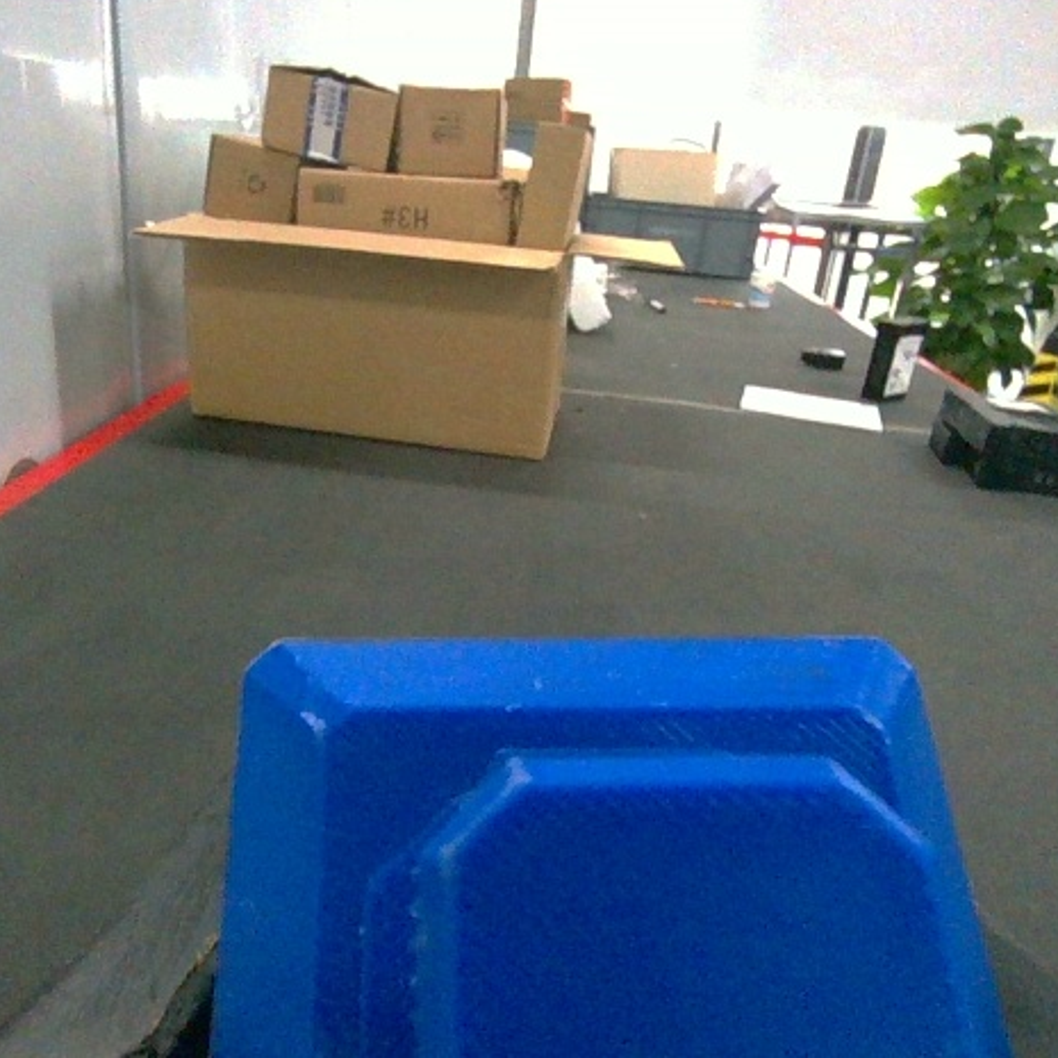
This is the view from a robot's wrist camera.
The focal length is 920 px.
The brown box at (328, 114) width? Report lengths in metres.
Around 0.097m
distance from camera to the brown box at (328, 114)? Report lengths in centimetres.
Around 106.2cm
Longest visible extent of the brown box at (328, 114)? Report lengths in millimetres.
Around 149mm
